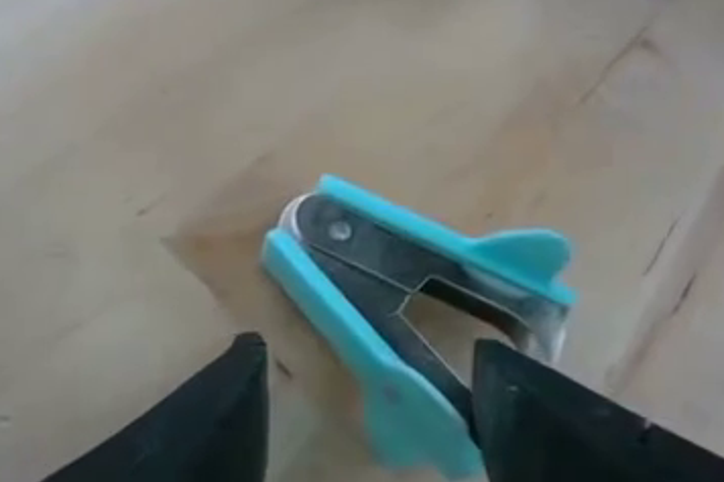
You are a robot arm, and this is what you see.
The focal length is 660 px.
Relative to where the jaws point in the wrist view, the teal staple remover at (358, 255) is 16 mm up.
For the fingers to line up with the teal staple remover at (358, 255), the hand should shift 2 mm to the left.
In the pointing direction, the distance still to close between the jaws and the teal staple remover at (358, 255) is 10 mm.
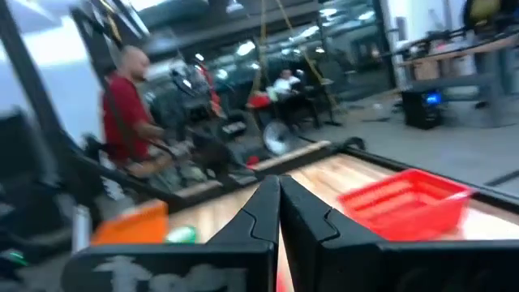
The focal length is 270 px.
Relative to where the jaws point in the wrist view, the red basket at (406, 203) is 197 mm down.
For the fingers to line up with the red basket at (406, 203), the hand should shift 244 mm to the right.
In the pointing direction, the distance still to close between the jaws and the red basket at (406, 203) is 292 mm.
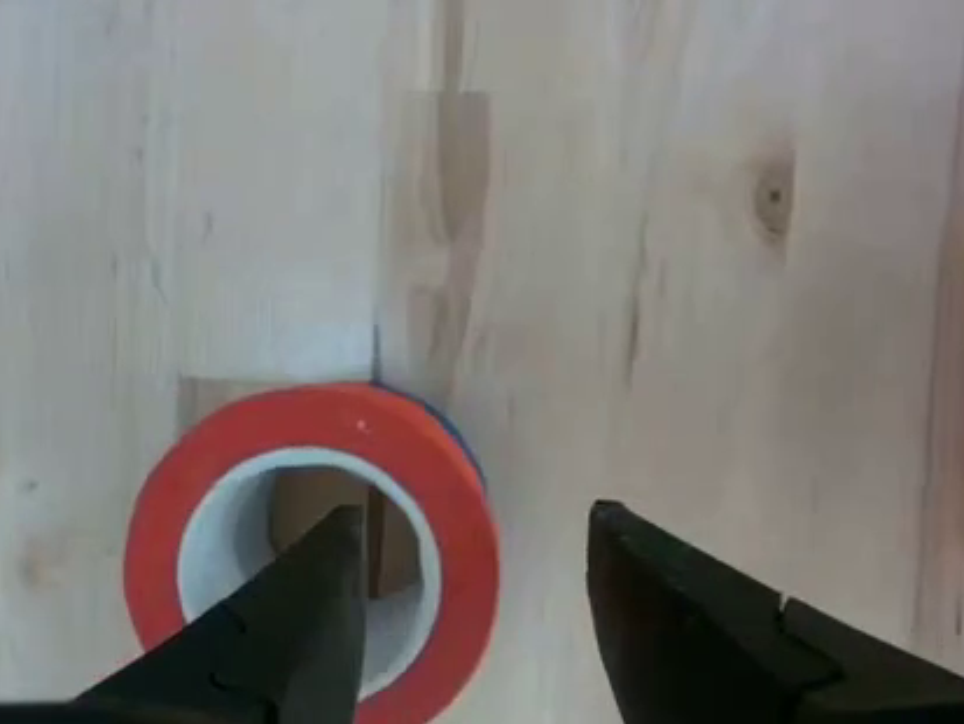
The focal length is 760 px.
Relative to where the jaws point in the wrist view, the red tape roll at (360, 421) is 13 mm up.
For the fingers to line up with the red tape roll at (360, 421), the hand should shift 20 mm to the left.
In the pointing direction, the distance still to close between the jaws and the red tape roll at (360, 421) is 17 mm.
